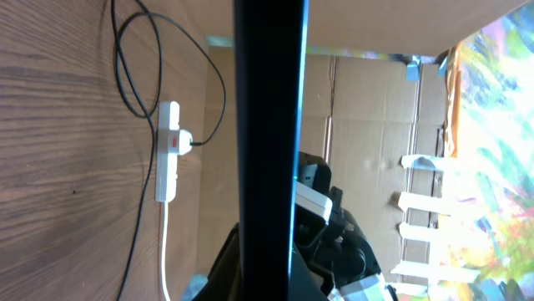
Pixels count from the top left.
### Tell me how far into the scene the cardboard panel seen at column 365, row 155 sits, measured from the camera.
About 0.959 m.

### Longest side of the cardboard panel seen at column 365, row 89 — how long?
About 0.288 m.

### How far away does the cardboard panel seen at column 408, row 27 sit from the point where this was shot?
About 0.726 m.

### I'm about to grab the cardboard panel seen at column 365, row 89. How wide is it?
About 0.203 m.

